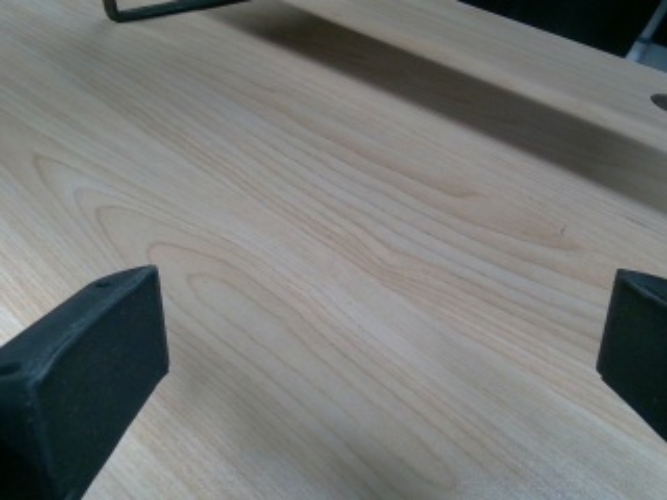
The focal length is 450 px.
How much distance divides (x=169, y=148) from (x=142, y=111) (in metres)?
0.054

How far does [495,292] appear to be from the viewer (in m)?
0.249

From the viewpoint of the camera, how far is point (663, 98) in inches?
19.45

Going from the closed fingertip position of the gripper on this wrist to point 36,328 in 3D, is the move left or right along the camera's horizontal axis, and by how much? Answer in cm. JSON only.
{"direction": "left", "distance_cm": 5.5}

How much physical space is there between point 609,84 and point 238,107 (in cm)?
42.2

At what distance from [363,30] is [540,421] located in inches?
18.23

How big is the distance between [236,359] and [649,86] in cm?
56.9

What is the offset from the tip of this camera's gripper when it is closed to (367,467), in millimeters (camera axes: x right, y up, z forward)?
(3, -77, 61)

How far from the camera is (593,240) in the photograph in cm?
29.5

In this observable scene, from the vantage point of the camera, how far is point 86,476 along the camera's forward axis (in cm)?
6.7

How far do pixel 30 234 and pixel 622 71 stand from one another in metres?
0.630

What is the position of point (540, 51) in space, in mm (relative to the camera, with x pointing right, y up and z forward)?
(258, 248, 556)

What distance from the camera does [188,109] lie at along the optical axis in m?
0.344

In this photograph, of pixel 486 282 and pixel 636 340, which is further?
pixel 486 282

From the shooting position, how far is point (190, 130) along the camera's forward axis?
0.325 metres

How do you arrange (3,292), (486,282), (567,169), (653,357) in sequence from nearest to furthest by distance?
(653,357), (3,292), (486,282), (567,169)

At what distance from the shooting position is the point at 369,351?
21.2 centimetres

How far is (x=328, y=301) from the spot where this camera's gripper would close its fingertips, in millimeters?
120

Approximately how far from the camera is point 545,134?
1.298 ft

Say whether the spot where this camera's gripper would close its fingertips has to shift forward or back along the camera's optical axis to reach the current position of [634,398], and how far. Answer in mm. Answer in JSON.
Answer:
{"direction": "back", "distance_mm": 25}

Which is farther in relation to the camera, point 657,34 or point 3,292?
point 657,34

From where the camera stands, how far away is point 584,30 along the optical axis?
1431mm

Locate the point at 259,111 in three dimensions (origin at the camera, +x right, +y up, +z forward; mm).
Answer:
(-58, 109, 356)

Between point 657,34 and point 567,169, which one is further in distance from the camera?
point 657,34

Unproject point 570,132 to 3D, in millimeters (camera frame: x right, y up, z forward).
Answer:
(214, 106, 404)

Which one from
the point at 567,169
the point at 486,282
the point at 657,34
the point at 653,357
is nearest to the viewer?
the point at 653,357

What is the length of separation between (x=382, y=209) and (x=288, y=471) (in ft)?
0.554
